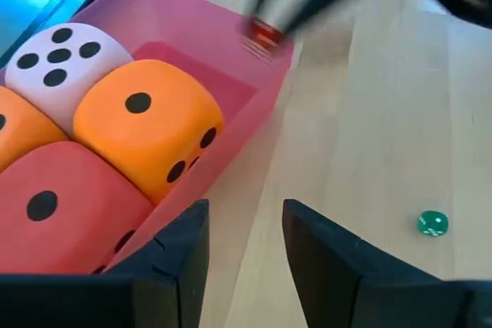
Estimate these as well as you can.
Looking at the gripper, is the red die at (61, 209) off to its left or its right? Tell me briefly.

Going by the photo, left.

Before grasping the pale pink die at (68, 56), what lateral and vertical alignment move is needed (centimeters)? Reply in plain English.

11.4 centimeters to the left and 5.0 centimeters up, then it's aligned.

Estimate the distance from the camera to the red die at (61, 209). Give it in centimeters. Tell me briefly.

16.1 centimeters from the camera.

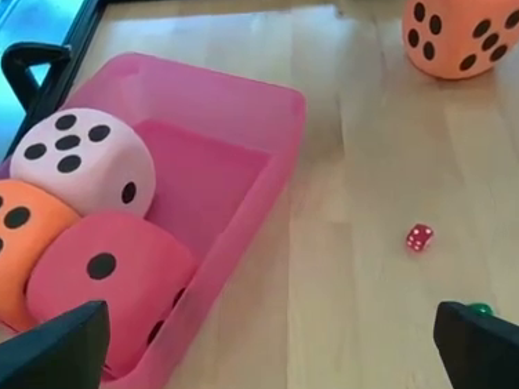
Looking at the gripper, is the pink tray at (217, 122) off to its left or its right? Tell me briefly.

Going by the photo, left.

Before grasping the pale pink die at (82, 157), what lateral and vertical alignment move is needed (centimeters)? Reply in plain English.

10.6 centimeters to the left and 0.9 centimeters up, then it's aligned.

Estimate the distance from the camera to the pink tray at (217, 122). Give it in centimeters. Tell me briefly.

39.5 centimeters from the camera.

